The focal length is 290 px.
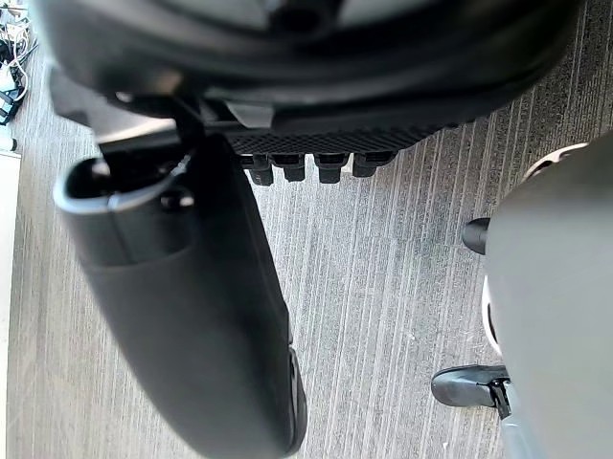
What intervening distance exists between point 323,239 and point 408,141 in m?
0.609

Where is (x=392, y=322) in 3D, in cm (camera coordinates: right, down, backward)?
(17.7, 19.1, -62.1)

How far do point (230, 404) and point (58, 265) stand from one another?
1480mm

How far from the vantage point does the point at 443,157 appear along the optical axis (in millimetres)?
580

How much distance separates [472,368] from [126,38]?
678 millimetres

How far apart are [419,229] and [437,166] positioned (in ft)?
0.435

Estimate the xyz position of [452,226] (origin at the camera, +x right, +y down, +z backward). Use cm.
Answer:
(28.3, -1.5, -57.2)

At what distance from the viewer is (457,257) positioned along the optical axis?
1.867ft

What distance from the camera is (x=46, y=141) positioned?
1.233 meters

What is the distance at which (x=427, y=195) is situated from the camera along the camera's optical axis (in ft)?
1.943

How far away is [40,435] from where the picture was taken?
119.9 centimetres

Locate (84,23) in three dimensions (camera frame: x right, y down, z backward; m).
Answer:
(-0.032, -0.030, -0.040)

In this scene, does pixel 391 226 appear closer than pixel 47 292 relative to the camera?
Yes

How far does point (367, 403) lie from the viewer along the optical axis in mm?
642

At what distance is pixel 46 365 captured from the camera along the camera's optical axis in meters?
1.182

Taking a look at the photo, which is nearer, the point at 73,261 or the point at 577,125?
the point at 577,125

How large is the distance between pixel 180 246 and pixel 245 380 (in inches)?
1.26

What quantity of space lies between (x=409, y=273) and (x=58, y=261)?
133.4 cm

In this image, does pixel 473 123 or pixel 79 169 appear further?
pixel 473 123

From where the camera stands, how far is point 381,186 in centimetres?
63.1

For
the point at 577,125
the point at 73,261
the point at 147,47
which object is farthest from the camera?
the point at 73,261

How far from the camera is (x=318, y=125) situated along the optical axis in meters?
0.060

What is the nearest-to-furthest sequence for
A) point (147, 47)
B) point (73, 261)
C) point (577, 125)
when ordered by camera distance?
point (147, 47) < point (577, 125) < point (73, 261)
